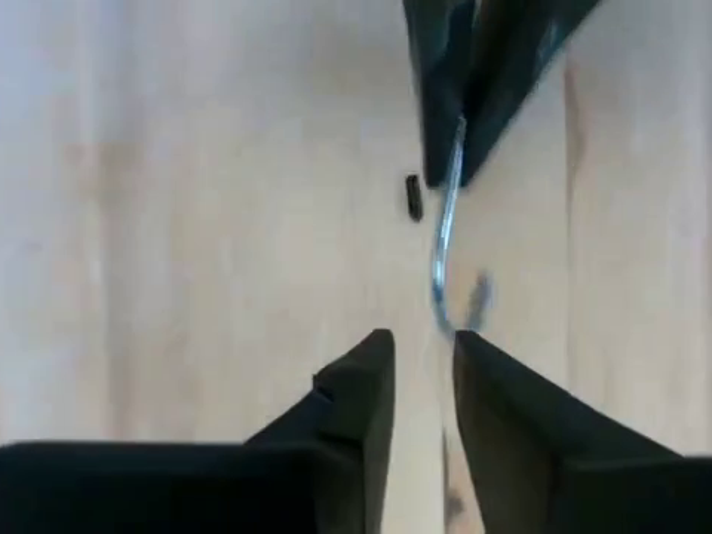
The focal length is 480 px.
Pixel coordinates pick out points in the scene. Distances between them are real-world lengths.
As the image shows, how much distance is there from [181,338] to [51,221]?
2.61 inches

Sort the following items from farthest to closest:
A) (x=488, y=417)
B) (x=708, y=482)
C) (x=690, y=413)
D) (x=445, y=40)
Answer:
(x=690, y=413)
(x=445, y=40)
(x=488, y=417)
(x=708, y=482)

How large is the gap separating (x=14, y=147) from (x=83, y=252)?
0.048 meters

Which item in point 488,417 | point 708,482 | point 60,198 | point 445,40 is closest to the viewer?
point 708,482

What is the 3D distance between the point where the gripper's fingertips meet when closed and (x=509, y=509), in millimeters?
43

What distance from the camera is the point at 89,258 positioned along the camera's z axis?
7.05 inches

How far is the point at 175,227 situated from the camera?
175mm

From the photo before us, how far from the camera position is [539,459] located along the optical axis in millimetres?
60

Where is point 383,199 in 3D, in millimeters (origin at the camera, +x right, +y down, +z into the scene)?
(9, -23, 165)

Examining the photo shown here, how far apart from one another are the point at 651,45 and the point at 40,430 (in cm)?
25.8

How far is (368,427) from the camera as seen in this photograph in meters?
0.066

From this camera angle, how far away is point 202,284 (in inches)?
6.86

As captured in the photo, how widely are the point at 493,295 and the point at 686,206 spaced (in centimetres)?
6.8

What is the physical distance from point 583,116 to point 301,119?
94 mm

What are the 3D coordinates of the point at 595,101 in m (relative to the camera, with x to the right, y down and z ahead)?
(0.078, -0.054, 0.155)

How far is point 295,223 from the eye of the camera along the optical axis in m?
0.169

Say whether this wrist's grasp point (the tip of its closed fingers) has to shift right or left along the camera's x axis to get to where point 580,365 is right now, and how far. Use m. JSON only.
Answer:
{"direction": "right", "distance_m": 0.064}

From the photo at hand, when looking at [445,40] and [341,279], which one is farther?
[341,279]

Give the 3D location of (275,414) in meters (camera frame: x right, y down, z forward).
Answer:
(-0.029, 0.053, 0.173)

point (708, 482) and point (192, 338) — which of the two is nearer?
point (708, 482)

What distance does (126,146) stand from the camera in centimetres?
17.5

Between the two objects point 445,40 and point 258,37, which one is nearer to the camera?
point 445,40

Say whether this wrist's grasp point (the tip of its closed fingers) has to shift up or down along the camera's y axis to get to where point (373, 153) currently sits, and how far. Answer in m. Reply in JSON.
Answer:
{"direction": "up", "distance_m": 0.059}

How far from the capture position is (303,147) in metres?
0.168

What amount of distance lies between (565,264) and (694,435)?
0.235 feet

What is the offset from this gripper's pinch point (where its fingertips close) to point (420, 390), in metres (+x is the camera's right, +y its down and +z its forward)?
(0.010, 0.023, 0.057)

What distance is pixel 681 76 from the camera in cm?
15.2
